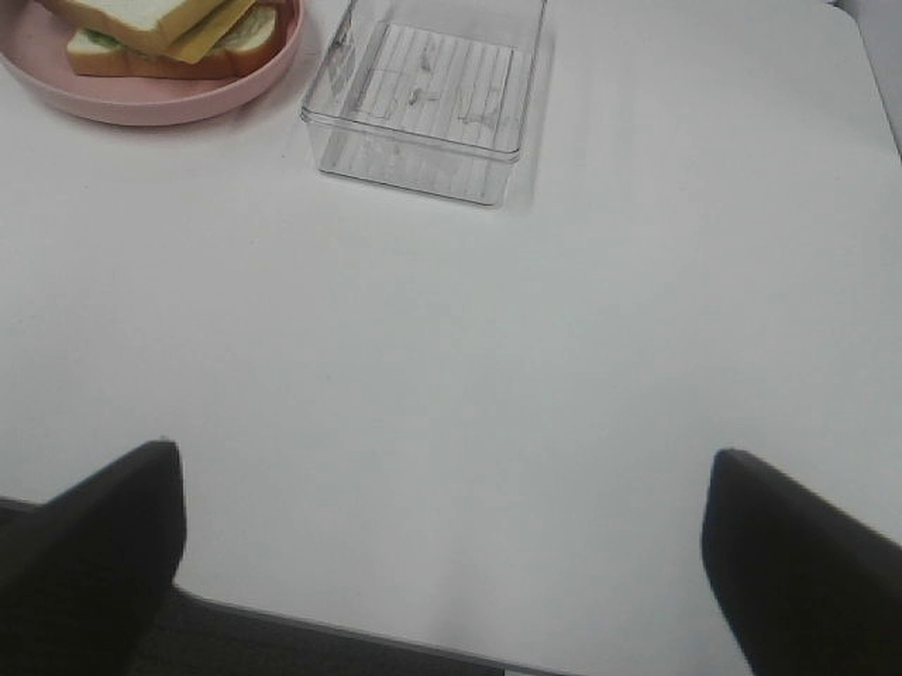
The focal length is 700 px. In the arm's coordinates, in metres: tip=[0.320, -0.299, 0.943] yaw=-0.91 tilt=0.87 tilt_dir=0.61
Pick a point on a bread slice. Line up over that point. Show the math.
Bread slice: at (251, 42)
Where the gripper would land: (413, 621)
Gap right in the picture ≈ -0.113 m
Gap up in the picture ≈ 0.359 m
Picture right, in the arm's axes = (cos(yaw), sin(yaw)) = (cos(-0.91), sin(-0.91)) = (0.614, -0.790)
Picture up, in the arm's axes = (-sin(yaw), cos(yaw)) = (0.790, 0.614)
Move = gap right · picture right + gap up · picture up = -0.113 · (0.614, -0.790) + 0.359 · (0.790, 0.614) = (0.214, 0.310) m
Goal = tip + move = (0.320, -0.299) + (0.214, 0.310) = (0.534, 0.011) m
Distance to move = √(0.214² + 0.310²) = 0.377 m
Already lined up (within 0.02 m)? 0.377 ≥ 0.02, so no
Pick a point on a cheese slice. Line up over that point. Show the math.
Cheese slice: at (199, 41)
Where the gripper would land: (413, 621)
Gap right in the picture ≈ -0.145 m
Gap up in the picture ≈ 0.350 m
Picture right, in the arm's axes = (cos(yaw), sin(yaw)) = (cos(-0.91), sin(-0.91)) = (0.614, -0.790)
Picture up, in the arm's axes = (-sin(yaw), cos(yaw)) = (0.790, 0.614)
Move = gap right · picture right + gap up · picture up = -0.145 · (0.614, -0.790) + 0.350 · (0.790, 0.614) = (0.187, 0.329) m
Goal = tip + move = (0.320, -0.299) + (0.187, 0.329) = (0.507, 0.030) m
Distance to move = √(0.187² + 0.329²) = 0.378 m
Already lined up (within 0.02 m)? 0.378 ≥ 0.02, so no
